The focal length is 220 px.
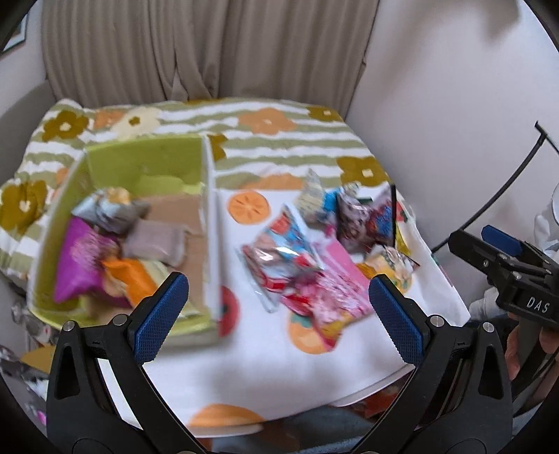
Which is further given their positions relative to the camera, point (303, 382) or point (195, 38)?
point (195, 38)

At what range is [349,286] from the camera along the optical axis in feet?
0.878

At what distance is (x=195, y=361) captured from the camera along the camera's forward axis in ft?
0.740

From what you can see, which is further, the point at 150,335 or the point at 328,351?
the point at 328,351

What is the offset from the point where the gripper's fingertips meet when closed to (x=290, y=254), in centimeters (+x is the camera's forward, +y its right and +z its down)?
(13.7, 1.5, 1.5)

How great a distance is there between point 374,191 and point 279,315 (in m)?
0.384

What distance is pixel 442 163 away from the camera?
0.716 m

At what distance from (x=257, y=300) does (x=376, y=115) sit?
122.7 cm

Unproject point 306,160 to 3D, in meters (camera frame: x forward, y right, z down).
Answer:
(0.857, 0.111, -0.220)

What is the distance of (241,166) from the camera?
2.496ft

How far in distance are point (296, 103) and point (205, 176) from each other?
115.8cm

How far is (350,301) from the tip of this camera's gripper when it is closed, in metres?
0.175

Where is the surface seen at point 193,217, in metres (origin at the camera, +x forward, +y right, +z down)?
(0.368, -0.155, 0.004)

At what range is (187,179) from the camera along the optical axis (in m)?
0.386

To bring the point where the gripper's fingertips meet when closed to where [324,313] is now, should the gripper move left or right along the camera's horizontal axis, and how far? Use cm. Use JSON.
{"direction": "right", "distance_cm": 5.9}

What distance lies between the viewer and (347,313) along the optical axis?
0.808 feet

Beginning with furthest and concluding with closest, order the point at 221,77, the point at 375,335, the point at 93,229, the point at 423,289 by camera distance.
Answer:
the point at 221,77 > the point at 423,289 > the point at 375,335 > the point at 93,229

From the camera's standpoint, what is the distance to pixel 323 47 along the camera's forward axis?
1.055 m

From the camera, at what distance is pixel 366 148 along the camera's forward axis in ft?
3.247

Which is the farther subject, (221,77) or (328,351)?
(221,77)

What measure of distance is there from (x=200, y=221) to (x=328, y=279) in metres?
0.237

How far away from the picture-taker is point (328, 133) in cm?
104.2

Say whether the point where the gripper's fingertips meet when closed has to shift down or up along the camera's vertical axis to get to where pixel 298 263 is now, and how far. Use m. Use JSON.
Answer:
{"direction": "down", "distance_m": 0.026}

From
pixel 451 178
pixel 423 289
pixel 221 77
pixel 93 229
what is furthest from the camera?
pixel 221 77

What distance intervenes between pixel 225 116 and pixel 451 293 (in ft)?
3.656

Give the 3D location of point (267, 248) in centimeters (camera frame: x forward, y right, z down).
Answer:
(27.5, -1.5, 4.3)

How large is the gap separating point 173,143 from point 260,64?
1077 mm
